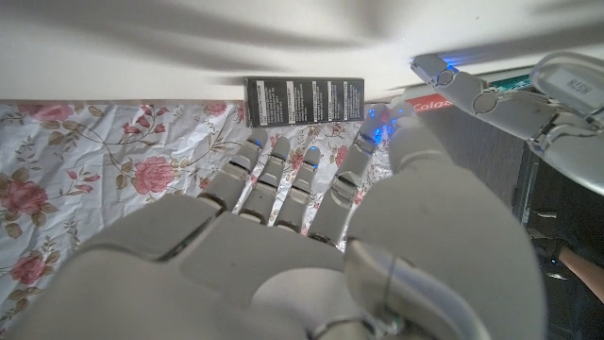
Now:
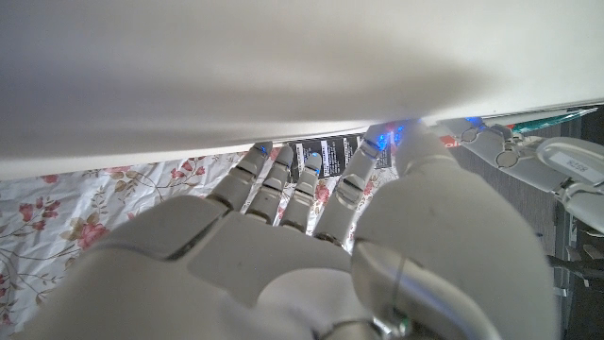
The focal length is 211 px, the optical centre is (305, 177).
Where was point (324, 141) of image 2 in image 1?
[290, 81]
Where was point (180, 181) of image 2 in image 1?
[135, 139]
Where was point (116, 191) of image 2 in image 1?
[51, 144]
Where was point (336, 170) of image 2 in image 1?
[303, 117]
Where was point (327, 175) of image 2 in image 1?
[293, 122]
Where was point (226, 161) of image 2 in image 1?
[192, 119]
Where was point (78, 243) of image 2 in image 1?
[3, 203]
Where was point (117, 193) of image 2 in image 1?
[52, 146]
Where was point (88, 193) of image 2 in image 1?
[10, 143]
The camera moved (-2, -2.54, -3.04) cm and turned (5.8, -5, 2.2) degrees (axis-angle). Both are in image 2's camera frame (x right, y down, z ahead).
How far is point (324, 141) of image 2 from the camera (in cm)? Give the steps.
Same point in image 1: (290, 81)
Lens distortion: small, but non-square pixels can throw off triangulation
Depth: about 24.0 cm
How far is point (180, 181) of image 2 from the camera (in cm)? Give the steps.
Same point in image 1: (135, 139)
Lens distortion: small
With the camera's turn undone = (135, 139) rotated by (-5.8, 5, -2.2) degrees = (164, 168)
Shift in x = 164 - 180 = -16 px
Pixels from centre = 164 - 305 = -141 px
Depth = (focal length * move right - pixels from centre * move ahead) / shift = (211 * (-2) - (-141) * (-3.04)) / (-16) = (-422 - 428.64) / (-16) = -850.64 / (-16) = 53.2 cm
